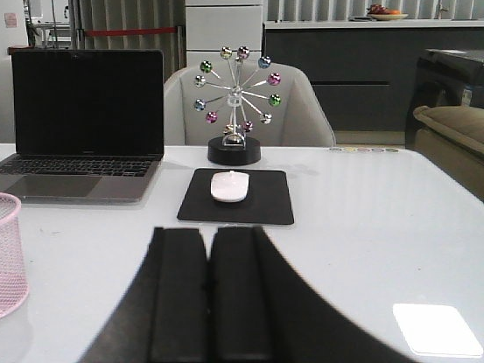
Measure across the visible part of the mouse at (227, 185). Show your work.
True span ≈ 5.7 cm
Endpoints: (210, 184), (247, 188)
Span in pixels = √((247 - 210)² + (188 - 184)²) = 37 px
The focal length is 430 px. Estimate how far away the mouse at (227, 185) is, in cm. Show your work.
Distance from the camera = focal length × true span / span in pixels = 430 × 5.7 / 37 = 66.2 cm
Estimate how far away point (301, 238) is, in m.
0.549
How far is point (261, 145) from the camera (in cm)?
103.9
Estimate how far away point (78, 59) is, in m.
0.835
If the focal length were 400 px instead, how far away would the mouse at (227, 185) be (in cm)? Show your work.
Distance from the camera = focal length × true span / span in pixels = 400 × 5.7 / 37 = 61.6 cm
